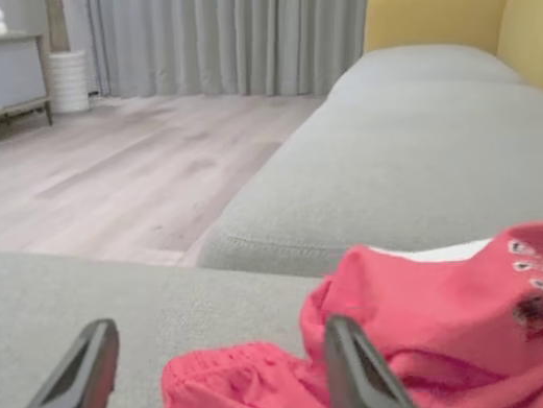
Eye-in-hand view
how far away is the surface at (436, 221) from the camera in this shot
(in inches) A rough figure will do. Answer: 22in.
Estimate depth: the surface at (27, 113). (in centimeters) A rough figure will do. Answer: 320cm.
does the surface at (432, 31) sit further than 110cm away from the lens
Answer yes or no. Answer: Yes.
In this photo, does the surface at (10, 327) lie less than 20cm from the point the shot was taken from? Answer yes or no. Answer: No.
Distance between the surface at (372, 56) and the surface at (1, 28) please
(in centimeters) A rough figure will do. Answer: 197cm.
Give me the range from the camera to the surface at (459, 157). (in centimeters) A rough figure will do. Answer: 71cm.
